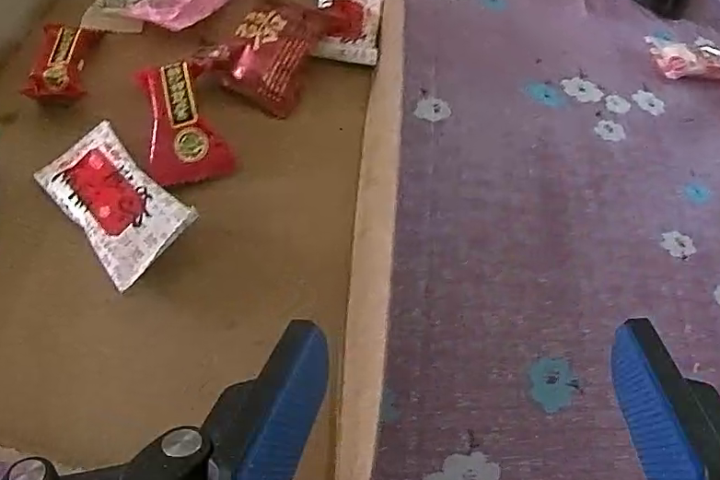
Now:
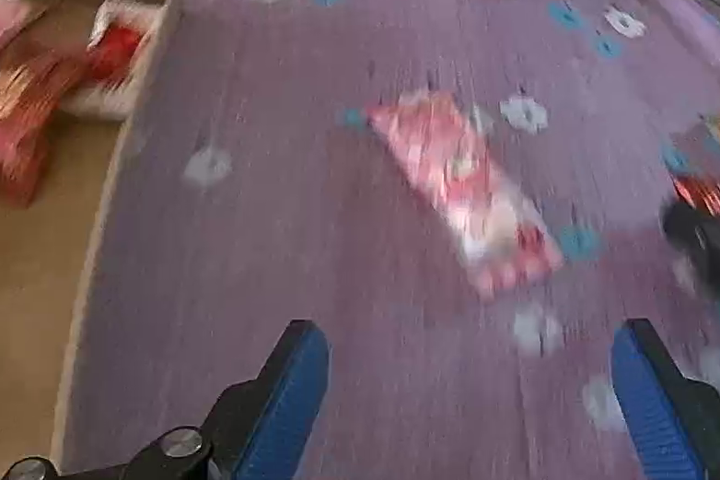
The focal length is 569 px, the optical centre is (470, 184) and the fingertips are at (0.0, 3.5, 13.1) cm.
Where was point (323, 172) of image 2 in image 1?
[518, 128]
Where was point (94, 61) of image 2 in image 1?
[333, 17]
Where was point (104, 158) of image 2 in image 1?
[360, 89]
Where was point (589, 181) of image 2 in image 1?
[699, 154]
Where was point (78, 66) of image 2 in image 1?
[323, 19]
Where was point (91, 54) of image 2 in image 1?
[327, 13]
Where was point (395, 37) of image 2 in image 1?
[551, 39]
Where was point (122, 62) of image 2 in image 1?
[355, 23]
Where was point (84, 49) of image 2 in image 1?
[318, 8]
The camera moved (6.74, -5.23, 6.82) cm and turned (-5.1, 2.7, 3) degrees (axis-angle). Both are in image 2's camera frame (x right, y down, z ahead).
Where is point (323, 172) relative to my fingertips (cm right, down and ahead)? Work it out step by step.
In image 1: (518, 128)
Lens distortion: small
Without the rotation = (518, 128) rotated by (5.1, -2.7, -3) degrees = (487, 75)
Shift in x = 487 - 323 = 164 px
Pixels from centre = 487 - 470 = 17 px
Depth = (focal length × move right - pixels from centre × move ahead) / shift = (569 × 6.74 - 17 × 6.82) / 164 = (3835.06 - 115.94) / 164 = 3719.12 / 164 = 22.7 cm
Right of the camera = (x - centre x) × depth / focal length = (323 - 470) × 22.7 / 569 = -5.9 cm
Down from the camera = (y - centre y) × depth / focal length = (172 - 184) × 22.7 / 569 = -0.5 cm
From the fingertips = (right, down, depth) - fingertips = (-5.9, -0.5, 22.7) - (0.0, 3.5, 13.1) = (-5.9, -4.0, 9.6) cm
Between the fingers? no
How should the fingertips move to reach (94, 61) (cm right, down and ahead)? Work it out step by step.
In image 1: (333, 17)
Lens distortion: too large to triangulate
Depth by eye ≈ 19.1 cm
Right of the camera ≈ -15.3 cm
Down from the camera ≈ -5.0 cm
From the fingertips = (right, down, depth) - fingertips = (-15.3, -5.0, 19.1) - (0.0, 3.5, 13.1) = (-15.3, -8.5, 6.0) cm
Between the fingers? no
